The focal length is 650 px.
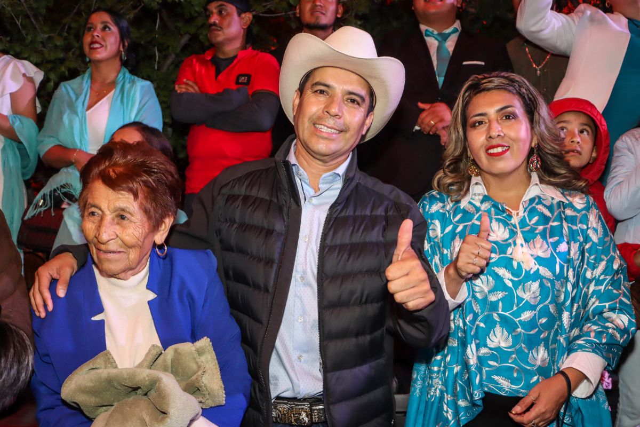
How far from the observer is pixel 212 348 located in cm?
231

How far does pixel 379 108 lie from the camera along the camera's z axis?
9.78 ft

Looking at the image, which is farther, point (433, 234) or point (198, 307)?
point (433, 234)

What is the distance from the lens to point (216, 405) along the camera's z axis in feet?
7.41

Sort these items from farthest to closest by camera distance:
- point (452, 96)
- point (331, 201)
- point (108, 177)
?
point (452, 96)
point (331, 201)
point (108, 177)

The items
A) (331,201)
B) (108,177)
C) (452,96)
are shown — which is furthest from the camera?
(452,96)

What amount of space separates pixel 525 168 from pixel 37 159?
3.25 meters

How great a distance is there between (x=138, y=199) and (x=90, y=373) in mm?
611

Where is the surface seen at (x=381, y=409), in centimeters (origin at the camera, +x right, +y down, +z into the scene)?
(24, 77, 257)

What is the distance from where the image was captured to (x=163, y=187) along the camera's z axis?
7.86 feet

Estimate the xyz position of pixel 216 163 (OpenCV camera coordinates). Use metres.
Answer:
(-0.66, -0.32, 4.16)

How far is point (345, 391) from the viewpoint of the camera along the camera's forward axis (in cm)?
246

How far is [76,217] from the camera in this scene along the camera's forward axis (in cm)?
378

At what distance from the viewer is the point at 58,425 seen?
7.16 ft

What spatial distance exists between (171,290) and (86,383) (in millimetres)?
440

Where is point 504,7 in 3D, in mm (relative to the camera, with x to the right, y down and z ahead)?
(1735, -1941, 6129)

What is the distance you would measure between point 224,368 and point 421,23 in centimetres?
287

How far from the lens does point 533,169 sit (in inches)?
116

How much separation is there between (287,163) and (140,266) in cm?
71

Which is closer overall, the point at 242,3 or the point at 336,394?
the point at 336,394

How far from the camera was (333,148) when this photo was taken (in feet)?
8.77

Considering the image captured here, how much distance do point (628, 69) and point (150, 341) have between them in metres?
3.61

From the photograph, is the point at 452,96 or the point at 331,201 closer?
the point at 331,201
